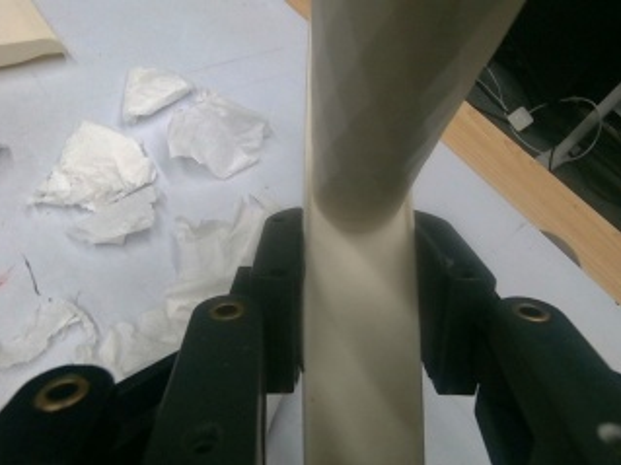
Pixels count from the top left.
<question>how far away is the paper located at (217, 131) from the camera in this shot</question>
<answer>28.9cm.</answer>
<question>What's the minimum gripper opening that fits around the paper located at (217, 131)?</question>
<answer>6.4cm.</answer>
